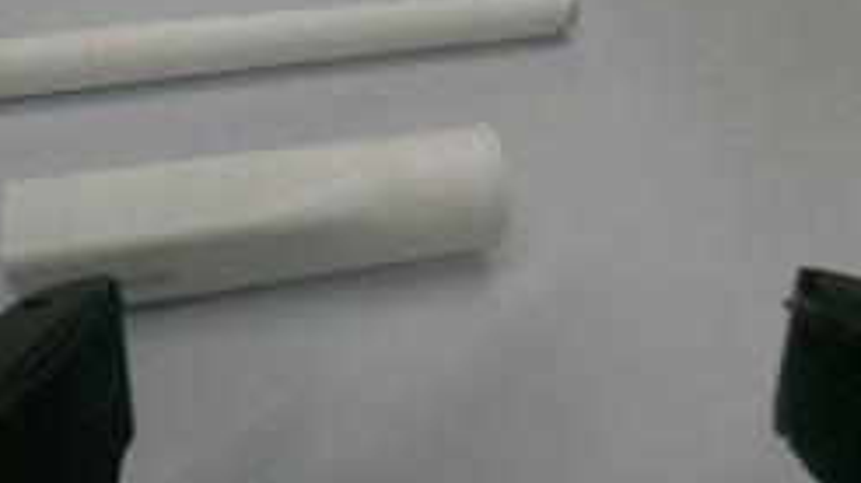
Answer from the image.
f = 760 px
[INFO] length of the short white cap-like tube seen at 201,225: 86 mm
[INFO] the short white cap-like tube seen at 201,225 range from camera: 128 mm
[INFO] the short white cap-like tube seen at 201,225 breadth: 22 mm
